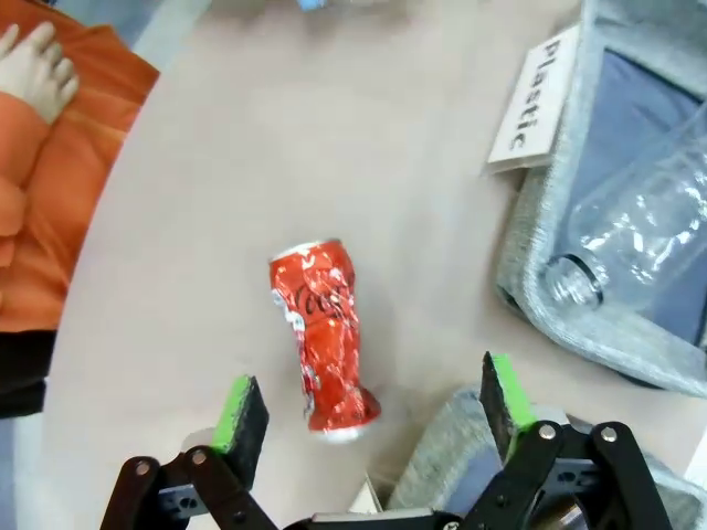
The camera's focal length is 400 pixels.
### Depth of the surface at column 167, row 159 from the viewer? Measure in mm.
about 308 mm

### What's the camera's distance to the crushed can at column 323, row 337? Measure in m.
about 0.251 m

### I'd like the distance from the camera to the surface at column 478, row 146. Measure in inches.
about 11.1 in

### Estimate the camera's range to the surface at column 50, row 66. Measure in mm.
about 250 mm

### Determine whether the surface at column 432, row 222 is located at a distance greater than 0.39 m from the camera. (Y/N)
N

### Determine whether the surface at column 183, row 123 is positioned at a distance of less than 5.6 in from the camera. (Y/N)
N

